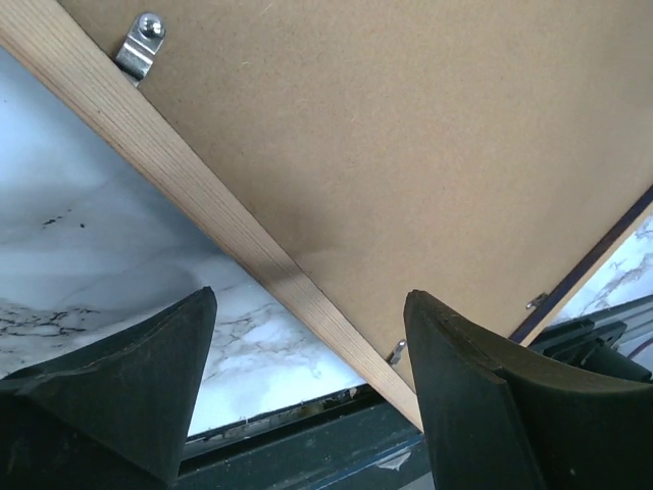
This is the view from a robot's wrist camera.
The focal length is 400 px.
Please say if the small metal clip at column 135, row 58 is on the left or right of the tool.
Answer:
left
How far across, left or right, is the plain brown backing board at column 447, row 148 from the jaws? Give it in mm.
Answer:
right by 61 mm
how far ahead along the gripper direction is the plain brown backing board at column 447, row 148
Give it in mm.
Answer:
71 mm
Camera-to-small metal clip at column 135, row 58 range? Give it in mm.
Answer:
104 mm
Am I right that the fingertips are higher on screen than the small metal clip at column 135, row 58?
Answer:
no
